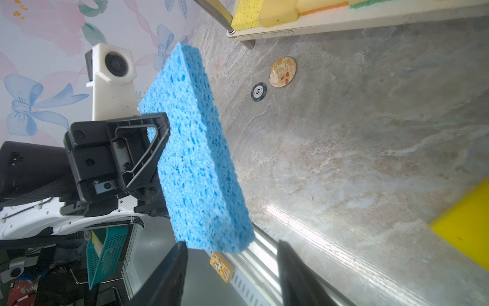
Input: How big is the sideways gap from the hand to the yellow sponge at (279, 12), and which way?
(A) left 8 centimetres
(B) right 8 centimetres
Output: B
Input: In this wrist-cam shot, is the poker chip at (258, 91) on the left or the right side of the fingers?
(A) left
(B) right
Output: B
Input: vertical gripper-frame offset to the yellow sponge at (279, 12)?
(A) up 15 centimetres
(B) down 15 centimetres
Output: A
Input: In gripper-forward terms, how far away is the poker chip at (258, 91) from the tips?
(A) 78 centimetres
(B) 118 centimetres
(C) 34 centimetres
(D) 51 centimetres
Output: C
